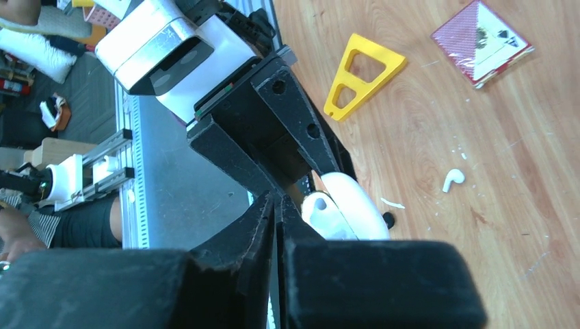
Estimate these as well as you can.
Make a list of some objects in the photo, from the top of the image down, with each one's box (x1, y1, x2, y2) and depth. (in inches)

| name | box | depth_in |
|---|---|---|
| yellow plastic triangular part | [324, 34, 406, 121] | 16.0 |
| white wireless earbud | [443, 169, 465, 193] | 14.0 |

